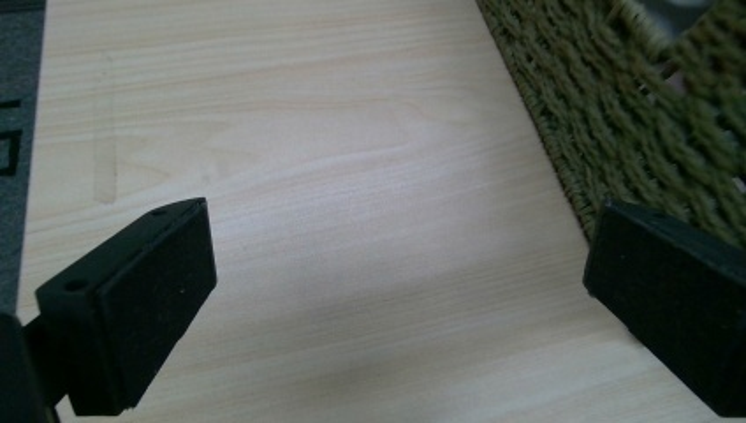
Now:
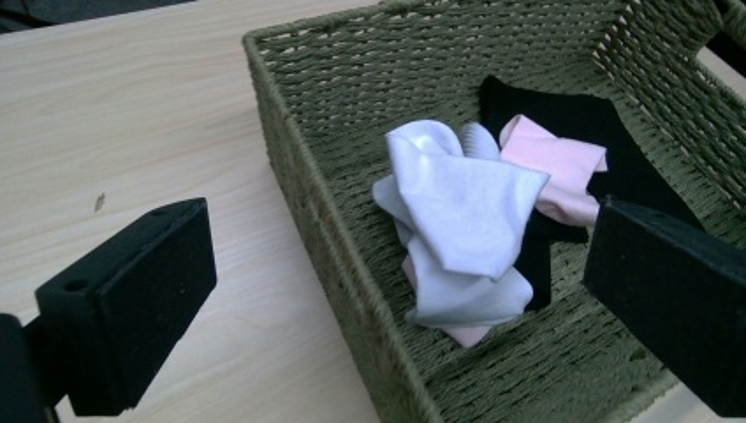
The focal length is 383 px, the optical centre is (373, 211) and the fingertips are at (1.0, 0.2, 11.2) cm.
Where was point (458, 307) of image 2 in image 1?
out of view
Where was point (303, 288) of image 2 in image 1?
[492, 87]
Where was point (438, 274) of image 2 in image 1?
out of view
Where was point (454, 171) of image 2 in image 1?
out of view
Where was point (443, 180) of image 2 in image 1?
out of view
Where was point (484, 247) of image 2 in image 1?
out of view
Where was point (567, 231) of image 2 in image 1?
out of view
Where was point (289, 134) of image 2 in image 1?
out of view
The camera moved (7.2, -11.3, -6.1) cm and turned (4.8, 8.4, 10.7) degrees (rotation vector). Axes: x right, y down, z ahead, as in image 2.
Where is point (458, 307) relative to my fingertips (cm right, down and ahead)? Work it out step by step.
Same point in image 1: out of view, so can't triangulate
Depth ≈ 22.0 cm
Right of the camera = (x - centre x) · depth / focal length = (458 - 373) · 22.0 / 383 = 4.9 cm
Down from the camera = (y - centre y) · depth / focal length = (307 - 211) · 22.0 / 383 = 5.5 cm
Offset = (right, down, depth) - fingertips = (4.9, 5.5, 22.0) - (1.0, 0.2, 11.2) = (3.9, 5.3, 10.8) cm
Between the fingers? no
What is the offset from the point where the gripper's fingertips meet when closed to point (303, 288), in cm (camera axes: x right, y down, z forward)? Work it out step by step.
Same point in image 1: (492, 87)
Lens distortion: small
Corrected for the turn = (492, 87) rotated by (-4.8, -8.4, -10.7) degrees = (410, 111)
Parallax in y = 111 - 288 = -177 px
Pixels from centre = 111 - 211 = -100 px
Depth = (focal length · move down - pixels from centre · move ahead) / parallax = (383 · (-11.3) - (-100) · (-6.1)) / (-177) = (-4327.9 - 610) / (-177) = -4937.9 / (-177) = 27.9 cm
Right of the camera = (x - centre x) · depth / focal length = (303 - 373) · 27.9 / 383 = -5.1 cm
Down from the camera = (y - centre y) · depth / focal length = (288 - 211) · 27.9 / 383 = 5.6 cm
Offset = (right, down, depth) - fingertips = (-5.1, 5.6, 27.9) - (1.0, 0.2, 11.2) = (-6.1, 5.4, 16.7) cm
Between the fingers? no
